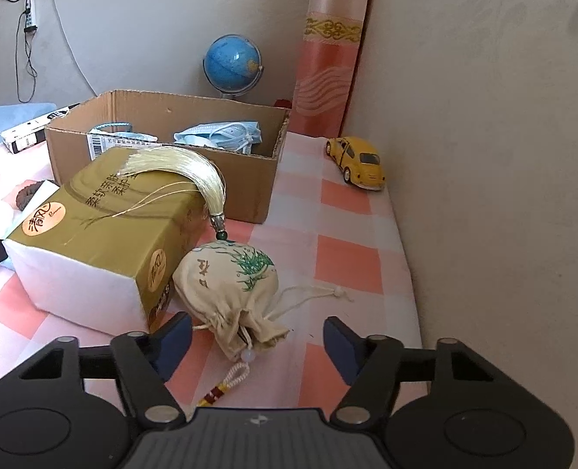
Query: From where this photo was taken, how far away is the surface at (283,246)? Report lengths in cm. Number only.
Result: 26.1
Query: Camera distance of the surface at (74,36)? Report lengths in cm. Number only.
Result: 101.2
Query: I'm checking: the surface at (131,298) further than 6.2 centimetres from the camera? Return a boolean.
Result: True
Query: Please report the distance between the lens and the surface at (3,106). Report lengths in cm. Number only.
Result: 67.2
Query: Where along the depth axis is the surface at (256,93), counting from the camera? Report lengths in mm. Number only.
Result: 1195
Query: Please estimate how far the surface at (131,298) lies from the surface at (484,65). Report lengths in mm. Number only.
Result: 277
